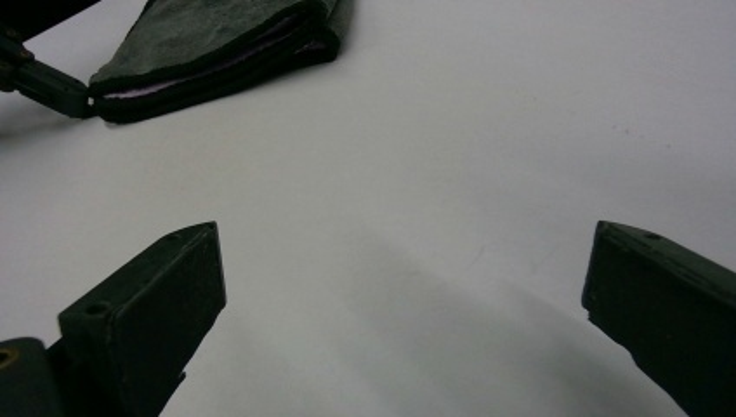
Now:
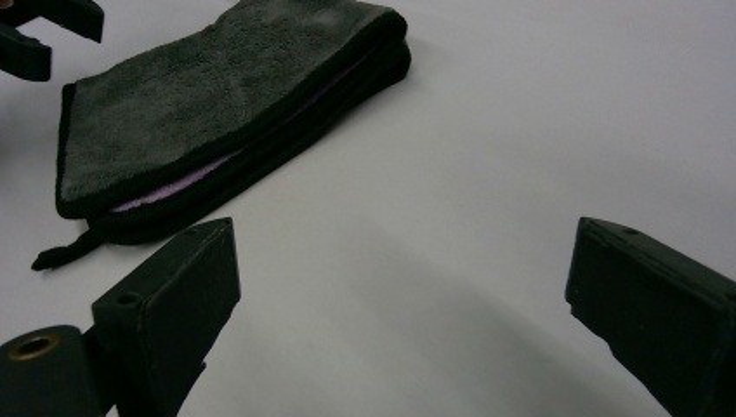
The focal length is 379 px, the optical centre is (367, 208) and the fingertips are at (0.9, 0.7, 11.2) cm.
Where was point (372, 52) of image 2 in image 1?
[294, 31]
